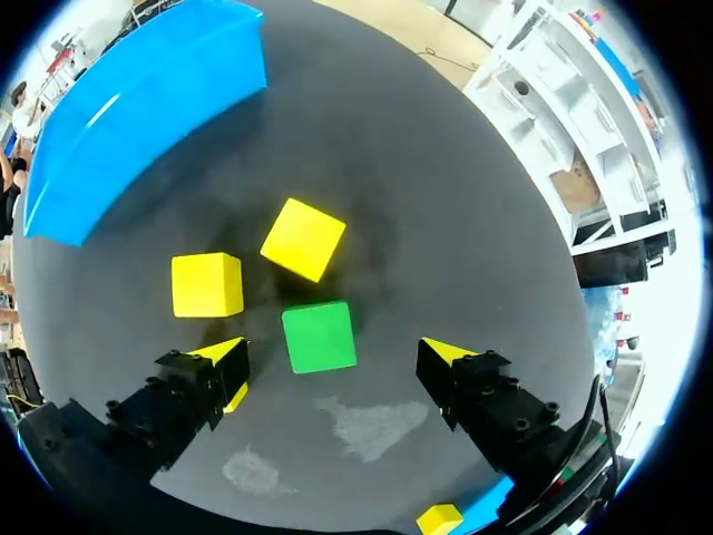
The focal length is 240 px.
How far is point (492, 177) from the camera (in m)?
0.148
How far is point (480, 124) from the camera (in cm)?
15.5
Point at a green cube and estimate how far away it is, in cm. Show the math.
Pixel: (319, 338)
Edge pixels: (286, 342), (352, 332)
Span in pixels = √((352 - 286)² + (342 - 332)²) = 67 px
True span ≈ 2.9 cm
Depth = focal length × true span / span in pixels = 240 × 2.9 / 67 = 10.4 cm
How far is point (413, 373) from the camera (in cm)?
12.5
